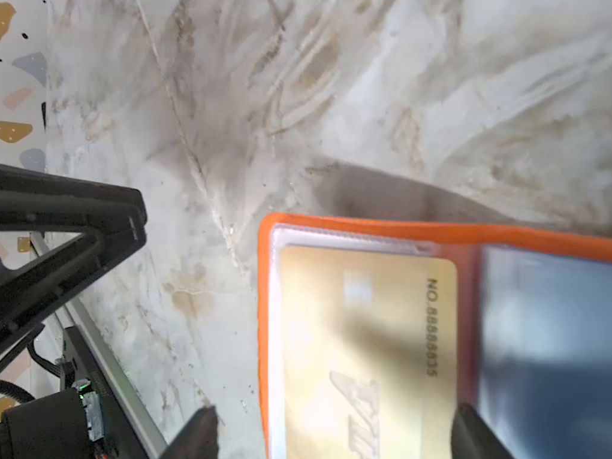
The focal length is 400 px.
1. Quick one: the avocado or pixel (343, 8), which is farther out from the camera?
Avocado not found
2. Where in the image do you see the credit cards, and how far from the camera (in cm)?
(366, 372), 11.5 cm
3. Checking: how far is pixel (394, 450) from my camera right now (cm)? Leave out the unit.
11.4
